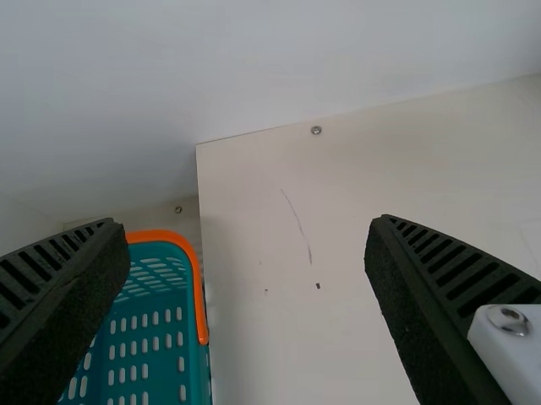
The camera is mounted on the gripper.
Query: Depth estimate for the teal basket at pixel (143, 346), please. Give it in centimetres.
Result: Somewhere near 50.9 centimetres.
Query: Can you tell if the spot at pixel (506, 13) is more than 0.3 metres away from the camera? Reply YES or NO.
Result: YES
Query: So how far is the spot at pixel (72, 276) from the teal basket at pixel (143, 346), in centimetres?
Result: About 49.8 centimetres.
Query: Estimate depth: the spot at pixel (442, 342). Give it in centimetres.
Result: Estimated at 6.7 centimetres.
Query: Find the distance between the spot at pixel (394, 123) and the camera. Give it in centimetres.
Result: It's roughly 44.9 centimetres from the lens.
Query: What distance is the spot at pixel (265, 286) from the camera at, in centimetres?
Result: Somewhere near 37.9 centimetres.
